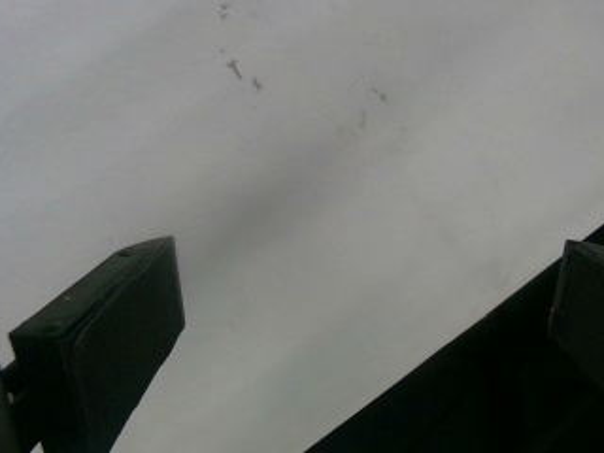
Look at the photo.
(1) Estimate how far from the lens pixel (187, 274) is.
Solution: Estimated at 17.7 cm.
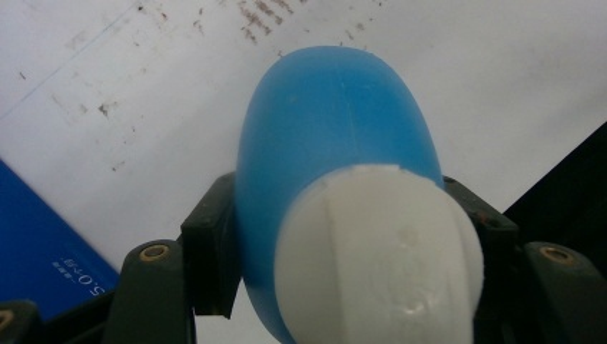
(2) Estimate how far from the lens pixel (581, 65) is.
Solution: Estimated at 24.4 cm.
